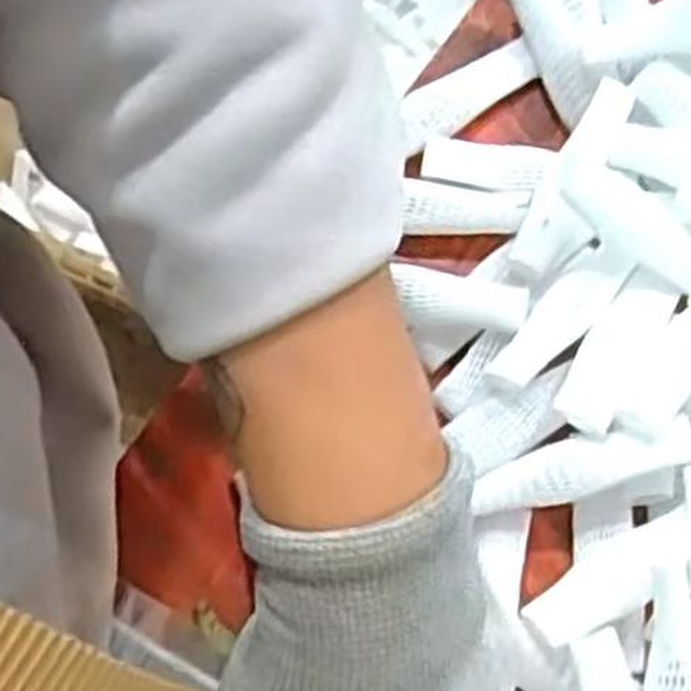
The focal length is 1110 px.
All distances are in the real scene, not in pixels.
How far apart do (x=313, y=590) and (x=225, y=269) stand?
76 mm

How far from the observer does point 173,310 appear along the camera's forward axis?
0.260 meters

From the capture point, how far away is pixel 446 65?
1.579ft

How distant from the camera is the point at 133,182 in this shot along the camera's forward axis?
0.820 ft

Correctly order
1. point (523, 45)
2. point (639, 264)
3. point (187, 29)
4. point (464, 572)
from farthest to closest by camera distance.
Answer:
point (523, 45), point (639, 264), point (464, 572), point (187, 29)

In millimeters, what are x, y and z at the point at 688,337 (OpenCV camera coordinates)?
(131, -3, 411)

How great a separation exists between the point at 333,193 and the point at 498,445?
0.180 m

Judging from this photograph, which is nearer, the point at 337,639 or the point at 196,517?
the point at 337,639

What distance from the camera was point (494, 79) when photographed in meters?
0.483

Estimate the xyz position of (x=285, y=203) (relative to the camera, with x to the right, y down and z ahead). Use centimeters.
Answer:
(-1.3, -3.2, 25.1)

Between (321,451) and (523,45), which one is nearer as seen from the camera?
(321,451)

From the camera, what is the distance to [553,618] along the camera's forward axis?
1.210 ft

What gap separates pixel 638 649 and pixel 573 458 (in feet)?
0.234

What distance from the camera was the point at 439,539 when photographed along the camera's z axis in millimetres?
261

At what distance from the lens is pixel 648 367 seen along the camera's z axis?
0.415 metres

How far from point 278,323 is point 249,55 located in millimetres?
60

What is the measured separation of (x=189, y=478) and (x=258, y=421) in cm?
18.0

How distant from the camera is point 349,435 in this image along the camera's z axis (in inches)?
10.37

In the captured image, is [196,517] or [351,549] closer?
[351,549]

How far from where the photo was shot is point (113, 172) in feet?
0.824

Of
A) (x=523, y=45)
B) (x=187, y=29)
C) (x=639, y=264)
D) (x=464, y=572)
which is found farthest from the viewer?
(x=523, y=45)

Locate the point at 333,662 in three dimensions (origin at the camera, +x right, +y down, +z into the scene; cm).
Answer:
(-0.2, 7.4, 26.2)

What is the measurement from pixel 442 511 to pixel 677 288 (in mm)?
200
